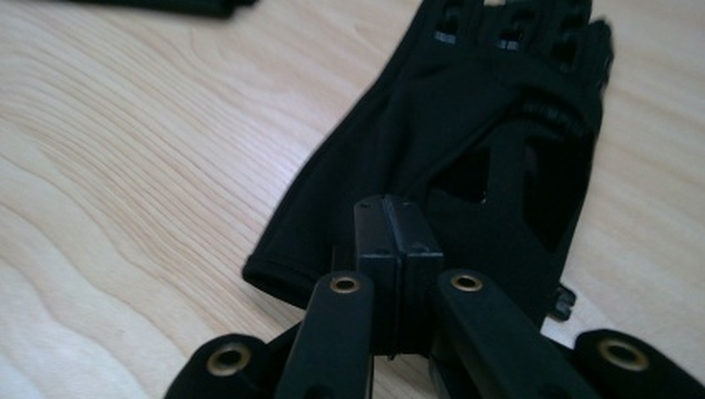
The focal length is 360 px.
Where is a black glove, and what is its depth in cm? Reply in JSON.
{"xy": [466, 137], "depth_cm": 13.2}
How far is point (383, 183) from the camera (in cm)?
12.0
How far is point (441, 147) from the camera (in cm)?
13.0
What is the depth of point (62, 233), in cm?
14.0
